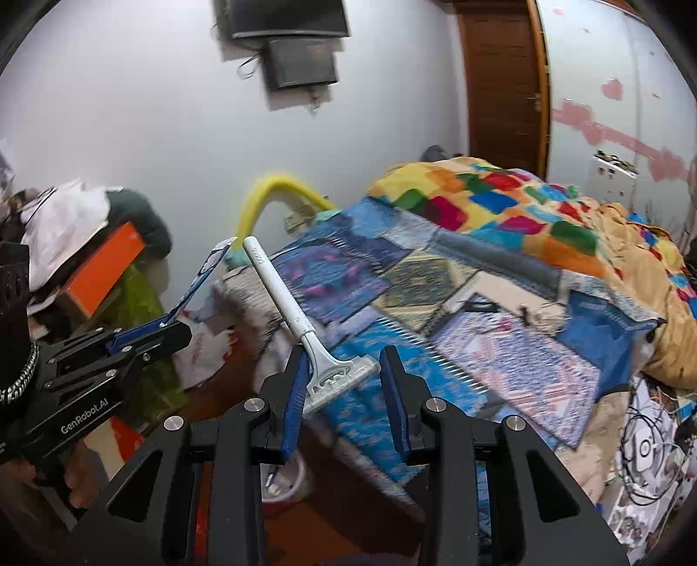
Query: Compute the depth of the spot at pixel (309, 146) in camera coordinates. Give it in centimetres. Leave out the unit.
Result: 129.7
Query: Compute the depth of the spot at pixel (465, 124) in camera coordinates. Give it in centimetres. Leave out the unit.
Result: 228.2
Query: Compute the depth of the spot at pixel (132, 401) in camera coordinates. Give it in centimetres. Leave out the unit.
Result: 70.2
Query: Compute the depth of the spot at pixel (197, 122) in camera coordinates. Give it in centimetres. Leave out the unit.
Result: 86.2
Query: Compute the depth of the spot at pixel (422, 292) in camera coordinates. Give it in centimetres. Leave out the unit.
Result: 53.3
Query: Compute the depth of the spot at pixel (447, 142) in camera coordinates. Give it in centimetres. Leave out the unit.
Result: 225.5
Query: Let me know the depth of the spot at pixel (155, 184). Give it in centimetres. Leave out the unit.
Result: 85.3
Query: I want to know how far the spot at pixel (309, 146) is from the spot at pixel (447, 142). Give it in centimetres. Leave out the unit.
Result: 171.2
